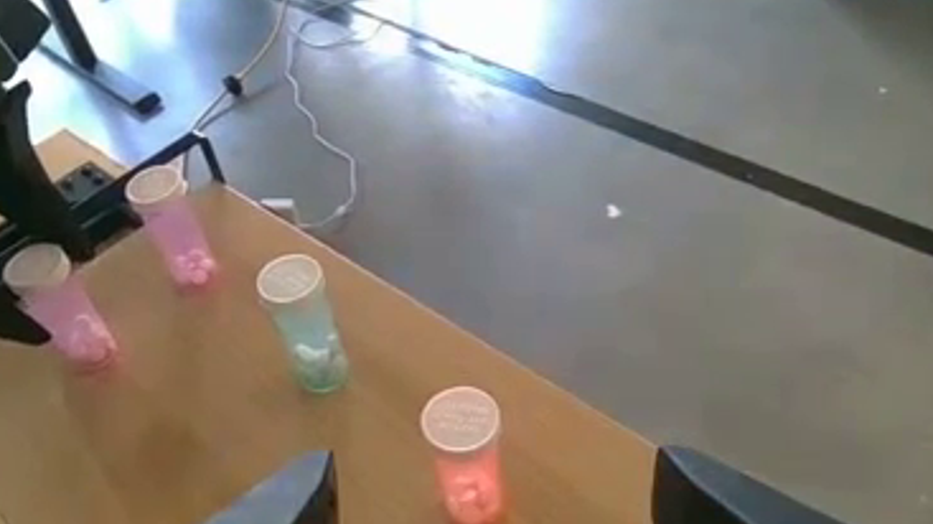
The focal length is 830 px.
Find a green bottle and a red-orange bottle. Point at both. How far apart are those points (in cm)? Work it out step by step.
Green bottle: at (301, 319), depth ~ 33.4 cm
Red-orange bottle: at (466, 454), depth ~ 27.2 cm
Difference in the image plane ~ 7.9 cm
Depth difference = 33.4 - 27.2 = 6.2 cm
Straight-line distance = sqrt(difference in the image plane**2 + depth difference**2) = sqrt(7.9**2 + 6.2**2) = 10.0 cm
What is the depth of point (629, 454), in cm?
33.6
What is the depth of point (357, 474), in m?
0.346
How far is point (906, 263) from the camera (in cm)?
169.1
